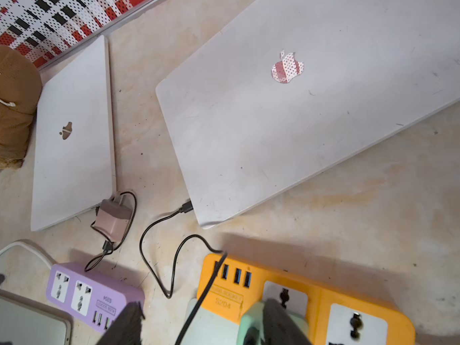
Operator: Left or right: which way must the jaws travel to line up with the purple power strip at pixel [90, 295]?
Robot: Left.
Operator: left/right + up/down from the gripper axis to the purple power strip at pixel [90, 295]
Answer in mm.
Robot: 139 mm left, 150 mm down.
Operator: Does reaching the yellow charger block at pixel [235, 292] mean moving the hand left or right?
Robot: Right.
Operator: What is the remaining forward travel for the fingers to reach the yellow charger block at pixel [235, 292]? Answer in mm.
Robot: ~83 mm.
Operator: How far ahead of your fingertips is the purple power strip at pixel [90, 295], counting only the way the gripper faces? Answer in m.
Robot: ~0.139 m.
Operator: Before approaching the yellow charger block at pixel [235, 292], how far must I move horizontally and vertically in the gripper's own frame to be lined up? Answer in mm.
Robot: 33 mm right, 79 mm down.
